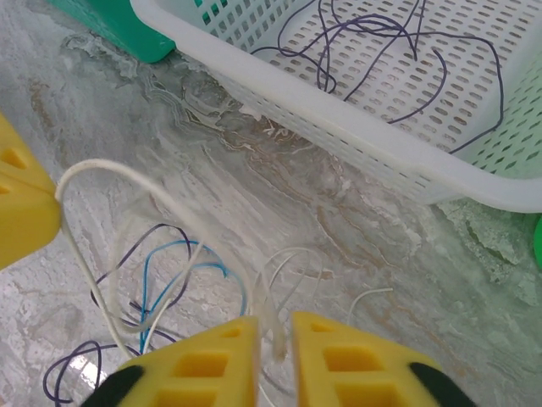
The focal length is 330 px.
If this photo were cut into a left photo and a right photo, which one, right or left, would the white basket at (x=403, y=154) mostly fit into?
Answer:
right
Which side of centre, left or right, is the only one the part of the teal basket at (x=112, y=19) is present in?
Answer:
left
